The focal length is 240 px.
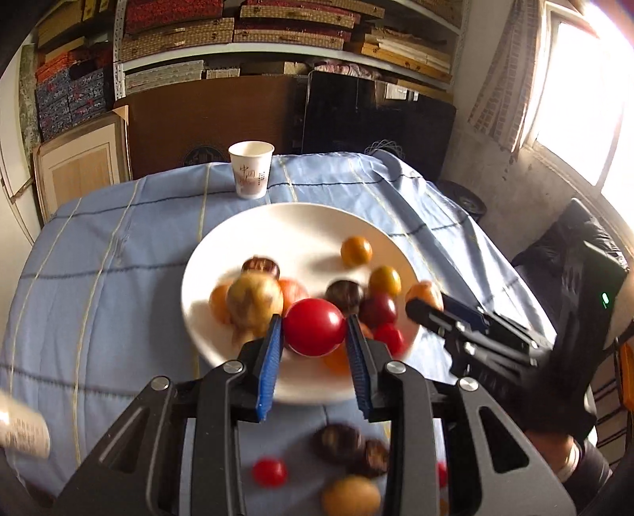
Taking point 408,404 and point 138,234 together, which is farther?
point 138,234

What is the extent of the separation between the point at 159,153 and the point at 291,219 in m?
1.02

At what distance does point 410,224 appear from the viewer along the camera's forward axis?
395 millimetres

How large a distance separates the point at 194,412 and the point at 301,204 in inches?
11.95

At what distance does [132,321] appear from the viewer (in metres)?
0.21

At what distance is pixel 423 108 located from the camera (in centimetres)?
109.7

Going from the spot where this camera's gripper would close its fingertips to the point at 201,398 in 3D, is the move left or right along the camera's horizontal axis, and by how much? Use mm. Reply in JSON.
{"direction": "left", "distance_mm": 32}

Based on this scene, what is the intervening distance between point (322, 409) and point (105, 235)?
40.0 centimetres

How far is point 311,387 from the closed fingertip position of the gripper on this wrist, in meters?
0.09

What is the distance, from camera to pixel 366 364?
0.08 metres

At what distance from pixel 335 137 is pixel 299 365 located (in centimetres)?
115.6

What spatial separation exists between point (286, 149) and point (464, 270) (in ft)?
3.51

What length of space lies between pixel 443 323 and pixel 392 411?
10.9 centimetres

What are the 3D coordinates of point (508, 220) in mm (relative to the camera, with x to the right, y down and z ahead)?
(1168, -248, 1101)

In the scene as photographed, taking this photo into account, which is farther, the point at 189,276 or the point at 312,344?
the point at 189,276

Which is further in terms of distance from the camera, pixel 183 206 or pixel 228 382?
pixel 183 206

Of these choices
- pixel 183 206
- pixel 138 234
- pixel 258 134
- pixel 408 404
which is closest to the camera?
pixel 408 404

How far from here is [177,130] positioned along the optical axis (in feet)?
2.92

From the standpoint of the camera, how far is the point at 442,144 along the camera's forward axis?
1.27 metres

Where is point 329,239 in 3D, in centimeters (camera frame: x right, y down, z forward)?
(2.2, -3.0, 33.1)

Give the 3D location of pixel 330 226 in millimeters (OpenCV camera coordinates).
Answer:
(23, -48, 335)

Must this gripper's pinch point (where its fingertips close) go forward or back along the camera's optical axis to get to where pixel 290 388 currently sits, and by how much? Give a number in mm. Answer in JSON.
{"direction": "forward", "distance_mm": 47}

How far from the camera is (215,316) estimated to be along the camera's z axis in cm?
20.9

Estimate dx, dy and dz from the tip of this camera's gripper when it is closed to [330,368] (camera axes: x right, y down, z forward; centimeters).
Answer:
(1.5, 5.6, 6.4)

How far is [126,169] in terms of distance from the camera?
0.82m

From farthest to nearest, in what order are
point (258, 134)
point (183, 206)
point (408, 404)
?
point (258, 134)
point (183, 206)
point (408, 404)

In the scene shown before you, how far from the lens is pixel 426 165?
1.35 meters
